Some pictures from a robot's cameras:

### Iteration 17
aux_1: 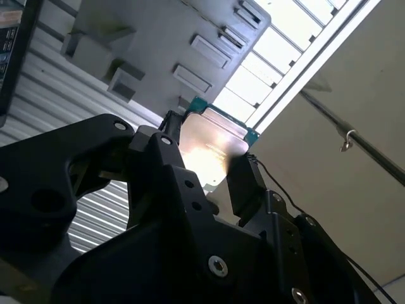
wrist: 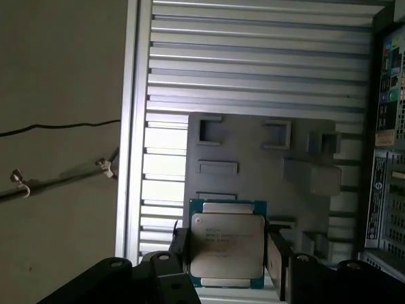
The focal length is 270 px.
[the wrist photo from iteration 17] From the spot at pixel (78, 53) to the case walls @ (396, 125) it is one hundred twenty-eight centimetres.

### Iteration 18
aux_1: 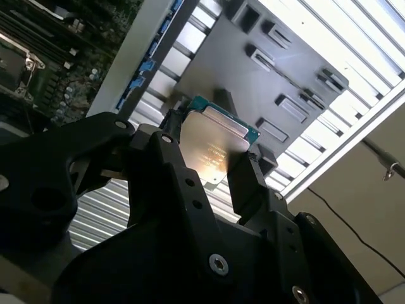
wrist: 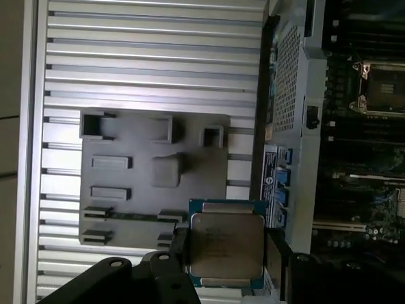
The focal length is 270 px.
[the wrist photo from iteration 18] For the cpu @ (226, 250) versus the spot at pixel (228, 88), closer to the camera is the cpu @ (226, 250).
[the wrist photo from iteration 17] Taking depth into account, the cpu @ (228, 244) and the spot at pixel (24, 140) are one hundred thirty-nine centimetres apart.
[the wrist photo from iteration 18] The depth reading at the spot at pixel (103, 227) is forty-one centimetres.
